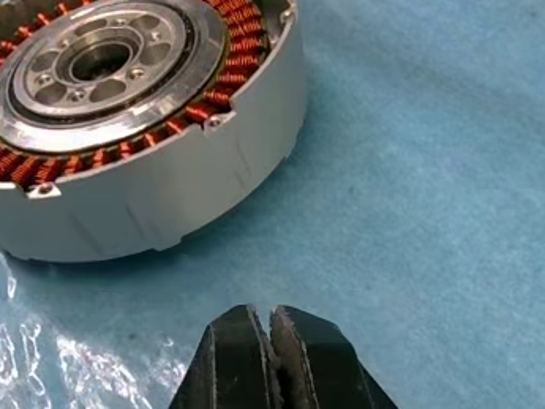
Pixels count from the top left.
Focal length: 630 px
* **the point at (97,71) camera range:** 15cm
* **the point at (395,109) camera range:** 15cm
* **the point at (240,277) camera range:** 13cm
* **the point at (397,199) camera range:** 14cm
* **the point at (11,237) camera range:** 12cm
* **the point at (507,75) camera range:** 16cm
